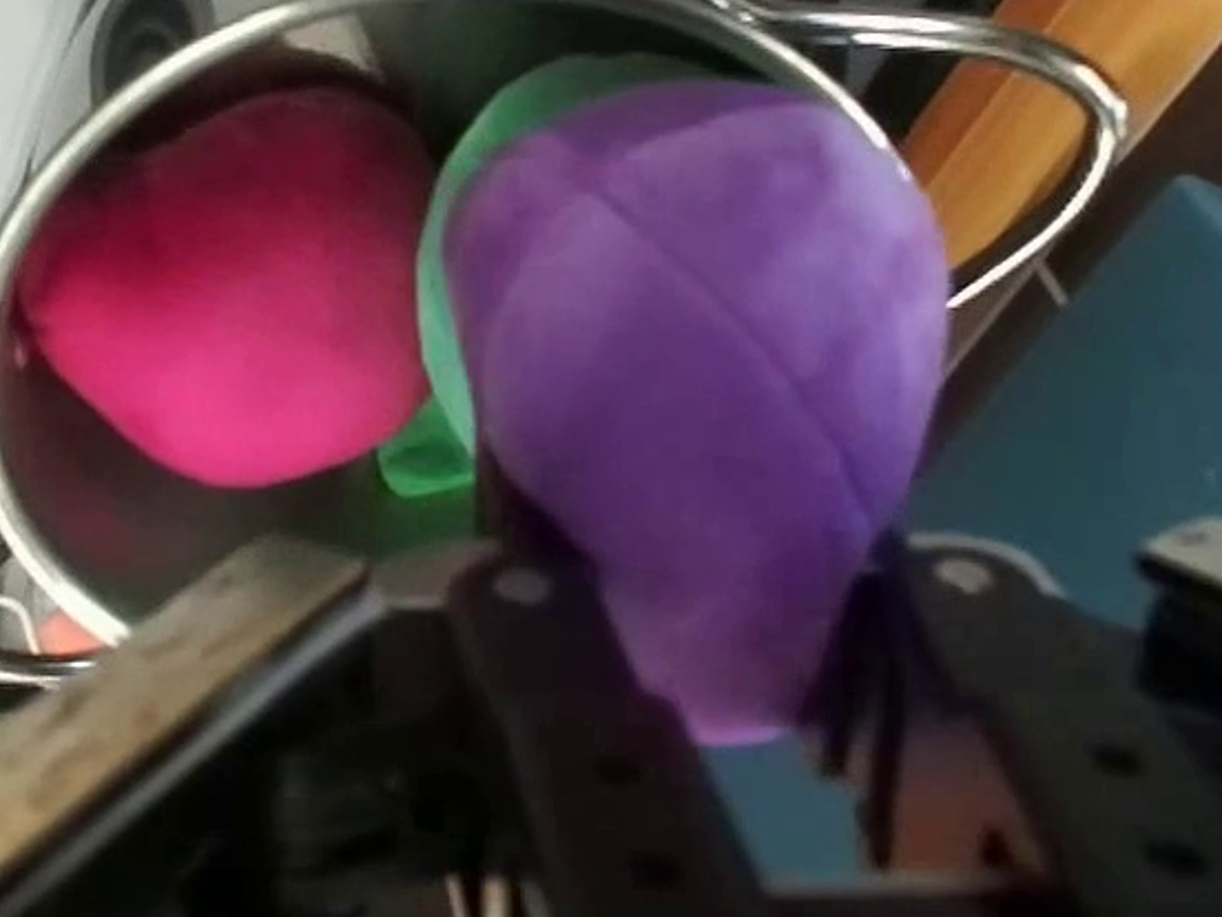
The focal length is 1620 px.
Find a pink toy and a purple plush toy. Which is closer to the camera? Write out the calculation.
Pink toy: pixel (235, 289), depth ≈ 22.8 cm
Purple plush toy: pixel (694, 333), depth ≈ 13.3 cm
Compare the depths: 13.3 < 22.8
Closer: purple plush toy
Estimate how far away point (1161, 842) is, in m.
0.090
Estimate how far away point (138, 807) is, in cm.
9.9
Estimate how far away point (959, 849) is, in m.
0.110
